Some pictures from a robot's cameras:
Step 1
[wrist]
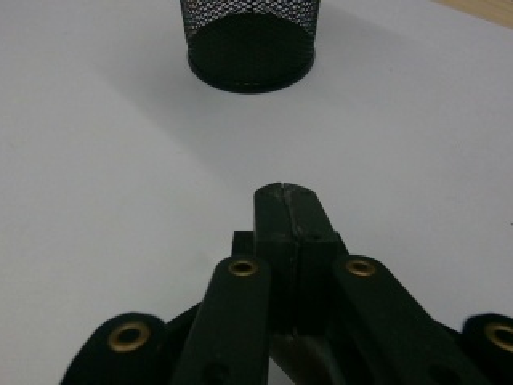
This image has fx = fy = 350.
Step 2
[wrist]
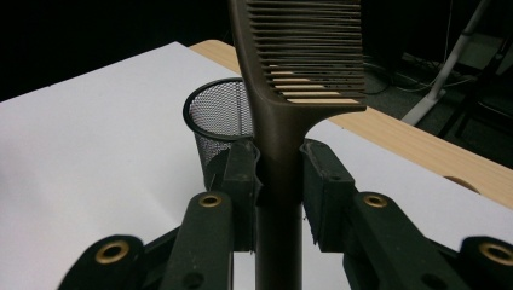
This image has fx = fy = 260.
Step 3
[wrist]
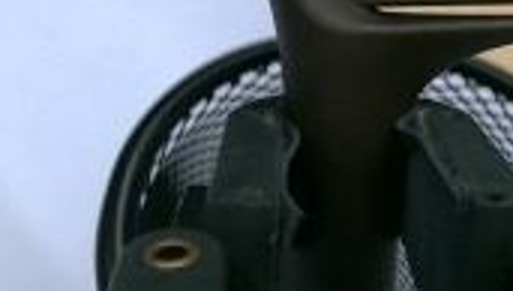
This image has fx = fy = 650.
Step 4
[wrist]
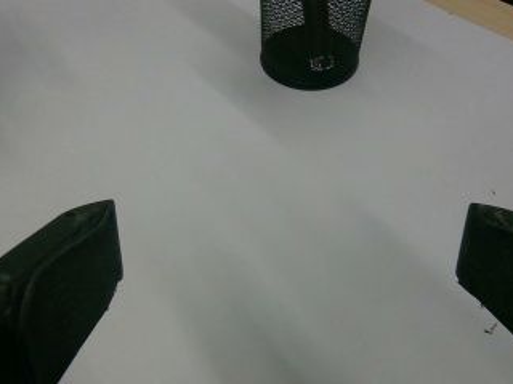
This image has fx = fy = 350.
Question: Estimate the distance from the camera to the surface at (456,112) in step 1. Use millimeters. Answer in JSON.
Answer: {"result_mm": 198}

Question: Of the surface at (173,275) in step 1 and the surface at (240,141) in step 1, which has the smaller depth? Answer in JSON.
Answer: {"result": "surface at (173,275) in step 1"}

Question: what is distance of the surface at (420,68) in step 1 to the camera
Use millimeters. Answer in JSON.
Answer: {"result_mm": 222}

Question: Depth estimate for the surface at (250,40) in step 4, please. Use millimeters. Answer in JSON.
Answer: {"result_mm": 318}

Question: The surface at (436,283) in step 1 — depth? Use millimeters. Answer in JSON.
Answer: {"result_mm": 139}

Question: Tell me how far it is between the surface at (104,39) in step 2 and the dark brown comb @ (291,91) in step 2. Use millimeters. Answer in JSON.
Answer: {"result_mm": 848}

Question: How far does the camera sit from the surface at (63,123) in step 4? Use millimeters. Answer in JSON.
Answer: {"result_mm": 268}

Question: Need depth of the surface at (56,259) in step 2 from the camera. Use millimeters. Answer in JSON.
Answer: {"result_mm": 231}

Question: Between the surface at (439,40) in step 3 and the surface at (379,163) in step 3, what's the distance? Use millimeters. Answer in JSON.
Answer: {"result_mm": 20}

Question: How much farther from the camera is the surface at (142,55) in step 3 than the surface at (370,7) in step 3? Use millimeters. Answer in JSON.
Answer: {"result_mm": 167}

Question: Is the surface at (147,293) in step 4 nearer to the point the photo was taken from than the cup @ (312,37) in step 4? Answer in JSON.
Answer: {"result": true}

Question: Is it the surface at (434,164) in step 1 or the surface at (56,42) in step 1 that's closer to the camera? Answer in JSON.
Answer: {"result": "surface at (434,164) in step 1"}

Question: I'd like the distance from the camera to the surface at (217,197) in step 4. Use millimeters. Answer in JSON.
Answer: {"result_mm": 224}

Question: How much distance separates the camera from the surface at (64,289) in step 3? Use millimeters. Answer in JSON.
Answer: {"result_mm": 194}

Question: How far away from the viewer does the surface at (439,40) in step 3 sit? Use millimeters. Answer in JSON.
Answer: {"result_mm": 91}

